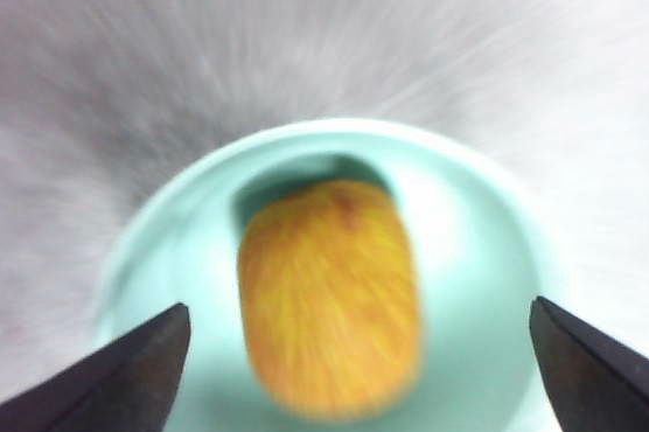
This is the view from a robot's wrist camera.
the bowl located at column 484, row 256 lateral offset from the gripper axis	right by 44 millimeters
